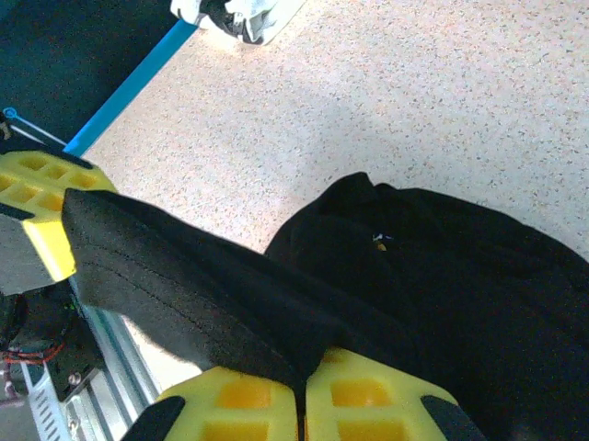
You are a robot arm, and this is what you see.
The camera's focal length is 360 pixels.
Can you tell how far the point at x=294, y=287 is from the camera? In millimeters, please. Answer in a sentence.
Looking through the camera, the point at x=294, y=287 is about 101 mm away.
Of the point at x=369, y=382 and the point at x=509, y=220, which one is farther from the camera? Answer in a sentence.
Seen from the camera, of the point at x=509, y=220 and the point at x=369, y=382 the further one is the point at x=509, y=220.
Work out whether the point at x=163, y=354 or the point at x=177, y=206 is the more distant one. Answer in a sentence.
Looking at the point at x=163, y=354 and the point at x=177, y=206, the one further back is the point at x=177, y=206.
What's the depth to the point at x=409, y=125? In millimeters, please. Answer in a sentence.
In camera coordinates, the point at x=409, y=125 has a depth of 382 mm.
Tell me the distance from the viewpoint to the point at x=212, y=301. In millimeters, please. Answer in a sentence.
The range from the camera to the point at x=212, y=301 is 79 mm.
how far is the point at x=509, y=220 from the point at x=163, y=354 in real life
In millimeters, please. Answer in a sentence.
The straight-line distance between the point at x=163, y=354 and the point at x=509, y=220 is 373 mm.
